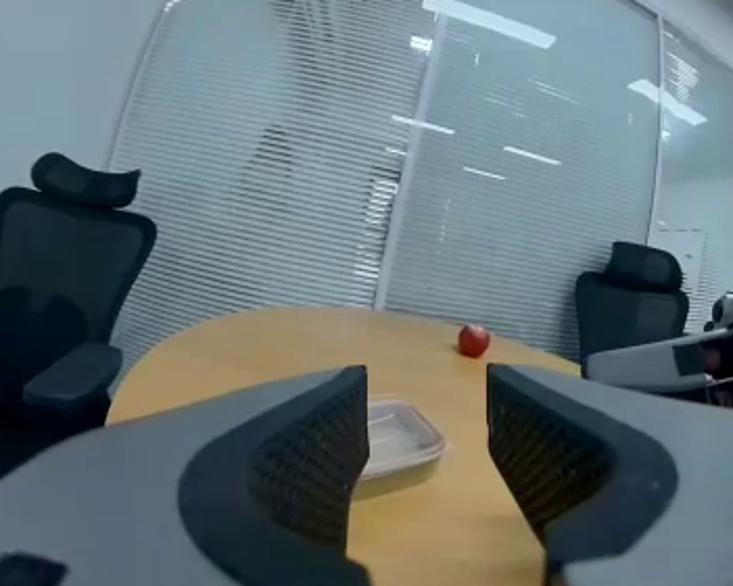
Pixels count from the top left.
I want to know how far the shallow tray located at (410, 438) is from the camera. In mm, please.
407
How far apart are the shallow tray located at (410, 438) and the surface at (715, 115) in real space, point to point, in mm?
2283
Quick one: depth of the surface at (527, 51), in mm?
918
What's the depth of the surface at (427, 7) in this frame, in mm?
896
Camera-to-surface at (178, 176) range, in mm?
1071
